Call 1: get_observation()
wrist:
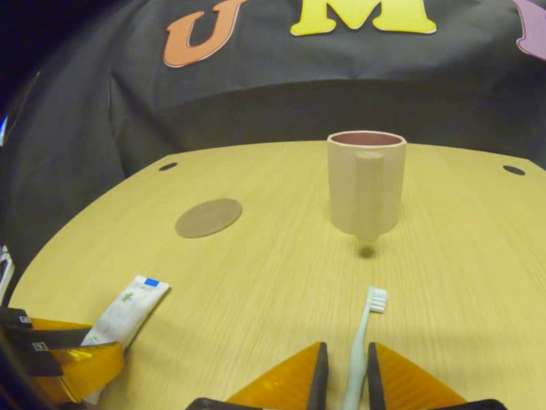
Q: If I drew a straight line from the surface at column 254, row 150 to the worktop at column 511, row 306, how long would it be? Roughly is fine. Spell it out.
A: Twenty-three inches.
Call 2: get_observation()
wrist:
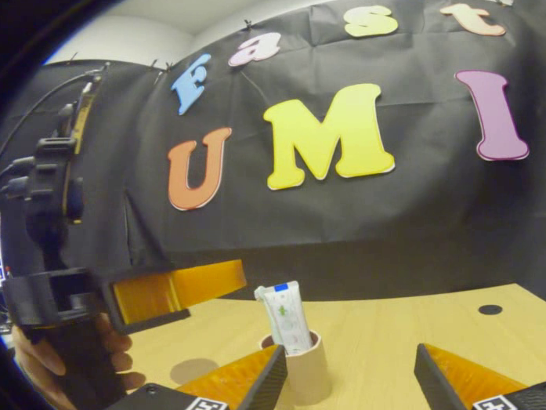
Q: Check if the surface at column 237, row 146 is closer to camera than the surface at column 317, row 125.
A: No.
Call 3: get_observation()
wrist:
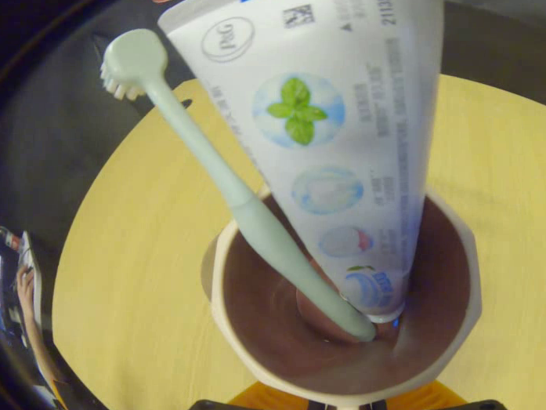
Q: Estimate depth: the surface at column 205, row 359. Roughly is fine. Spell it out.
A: Seven inches.
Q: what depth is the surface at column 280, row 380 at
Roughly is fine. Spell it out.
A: Two inches.
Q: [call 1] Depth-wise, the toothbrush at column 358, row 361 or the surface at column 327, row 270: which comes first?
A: The toothbrush at column 358, row 361.
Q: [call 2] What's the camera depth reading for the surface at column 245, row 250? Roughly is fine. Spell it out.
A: Twenty-seven inches.
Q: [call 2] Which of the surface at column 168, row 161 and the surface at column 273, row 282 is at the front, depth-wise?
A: The surface at column 273, row 282.
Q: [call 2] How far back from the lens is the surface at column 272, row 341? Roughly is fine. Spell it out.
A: Ten inches.
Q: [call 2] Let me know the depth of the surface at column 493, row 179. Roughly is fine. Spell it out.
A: Fifteen inches.
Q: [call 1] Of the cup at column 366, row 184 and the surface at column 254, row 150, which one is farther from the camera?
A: The surface at column 254, row 150.
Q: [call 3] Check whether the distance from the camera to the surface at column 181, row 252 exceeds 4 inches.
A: Yes.
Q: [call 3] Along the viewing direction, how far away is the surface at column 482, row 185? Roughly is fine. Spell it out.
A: Six inches.
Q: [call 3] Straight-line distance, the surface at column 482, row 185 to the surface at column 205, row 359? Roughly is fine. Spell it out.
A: Twelve inches.
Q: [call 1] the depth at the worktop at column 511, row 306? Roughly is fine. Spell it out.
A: Four inches.
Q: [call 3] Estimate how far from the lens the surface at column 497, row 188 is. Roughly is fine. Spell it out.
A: Six inches.
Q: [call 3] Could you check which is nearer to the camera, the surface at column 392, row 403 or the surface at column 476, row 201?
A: The surface at column 392, row 403.
